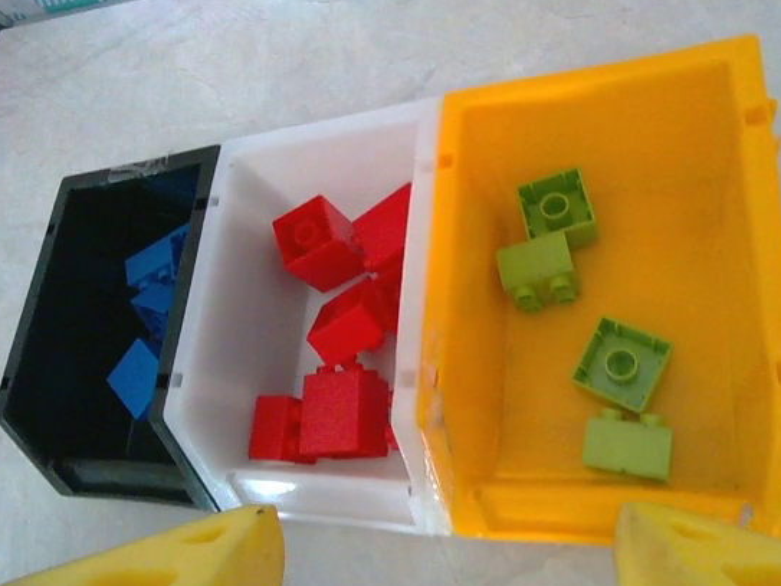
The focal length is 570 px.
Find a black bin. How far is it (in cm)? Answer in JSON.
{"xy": [71, 304], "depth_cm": 32.2}
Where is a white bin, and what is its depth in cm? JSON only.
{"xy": [243, 333], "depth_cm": 27.8}
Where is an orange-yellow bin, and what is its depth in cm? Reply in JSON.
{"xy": [704, 232], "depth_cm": 25.6}
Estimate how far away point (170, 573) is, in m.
0.069
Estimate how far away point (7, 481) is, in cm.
38.7
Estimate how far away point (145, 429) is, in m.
0.348
